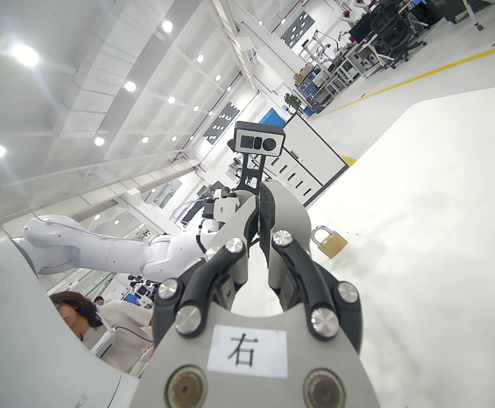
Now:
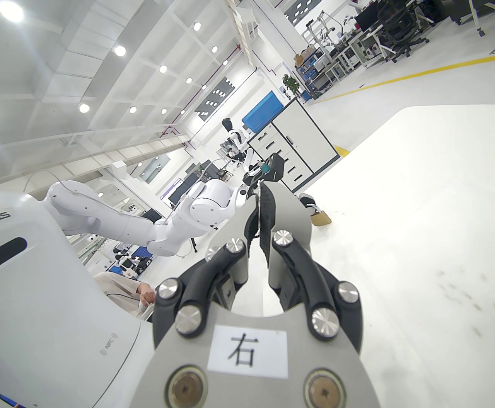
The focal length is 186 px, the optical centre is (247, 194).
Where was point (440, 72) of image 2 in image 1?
[443, 71]
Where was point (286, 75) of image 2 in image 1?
[287, 94]
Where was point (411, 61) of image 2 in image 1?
[410, 65]
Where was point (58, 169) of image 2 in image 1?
[76, 199]
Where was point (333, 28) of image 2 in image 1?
[328, 45]
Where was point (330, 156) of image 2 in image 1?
[338, 167]
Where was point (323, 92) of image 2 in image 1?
[325, 106]
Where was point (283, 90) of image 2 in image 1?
[286, 109]
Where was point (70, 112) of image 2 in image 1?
[86, 145]
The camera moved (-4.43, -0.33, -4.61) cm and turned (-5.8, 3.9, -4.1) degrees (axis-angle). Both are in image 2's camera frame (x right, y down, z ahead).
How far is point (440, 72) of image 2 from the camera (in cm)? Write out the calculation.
Match in image 1: (443, 71)
Lens distortion: too large to triangulate
Estimated depth ≈ 173.9 cm
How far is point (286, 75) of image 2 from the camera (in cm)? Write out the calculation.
Match in image 1: (287, 94)
Lens distortion: small
Without the rotation = (287, 94) rotated by (5.8, -3.9, 4.1) degrees = (284, 73)
Shift in x = 284 - 286 = -2 px, too small to triangulate
Estimated depth ≈ 548.6 cm
